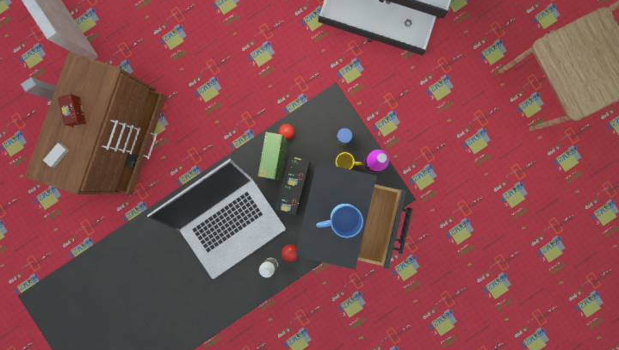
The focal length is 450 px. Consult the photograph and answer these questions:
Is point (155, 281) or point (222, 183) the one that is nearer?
point (222, 183)

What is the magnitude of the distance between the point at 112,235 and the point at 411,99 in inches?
68.58

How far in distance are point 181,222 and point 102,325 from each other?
0.527 meters

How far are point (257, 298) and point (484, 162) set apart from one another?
1.573 m

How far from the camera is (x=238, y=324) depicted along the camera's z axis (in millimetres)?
2643

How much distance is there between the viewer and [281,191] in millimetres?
1734

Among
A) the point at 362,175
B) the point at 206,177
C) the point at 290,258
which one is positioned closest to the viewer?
the point at 362,175

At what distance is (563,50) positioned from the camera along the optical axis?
2163 mm

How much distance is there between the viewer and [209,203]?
175.9 cm

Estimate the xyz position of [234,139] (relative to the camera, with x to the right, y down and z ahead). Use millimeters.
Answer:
(-440, -207, 2680)

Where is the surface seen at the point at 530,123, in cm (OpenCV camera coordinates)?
(129.0, -30.1, 261.1)

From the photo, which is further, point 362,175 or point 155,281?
point 155,281

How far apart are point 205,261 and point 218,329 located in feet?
0.894

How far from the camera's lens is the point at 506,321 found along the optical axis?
257.9 centimetres

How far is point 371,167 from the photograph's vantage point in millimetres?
1602

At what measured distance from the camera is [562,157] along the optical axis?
8.519 ft

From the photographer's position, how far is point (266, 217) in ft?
5.875

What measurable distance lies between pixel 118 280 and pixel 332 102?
1.104m

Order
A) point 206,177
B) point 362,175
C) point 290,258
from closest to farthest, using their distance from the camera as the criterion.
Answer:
point 362,175 → point 206,177 → point 290,258

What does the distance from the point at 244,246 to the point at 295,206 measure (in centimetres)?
26.6

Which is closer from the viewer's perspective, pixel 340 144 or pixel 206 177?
pixel 206 177

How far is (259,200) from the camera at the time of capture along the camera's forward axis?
5.887 ft

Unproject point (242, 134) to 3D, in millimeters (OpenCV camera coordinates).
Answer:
(-394, -238, 2679)
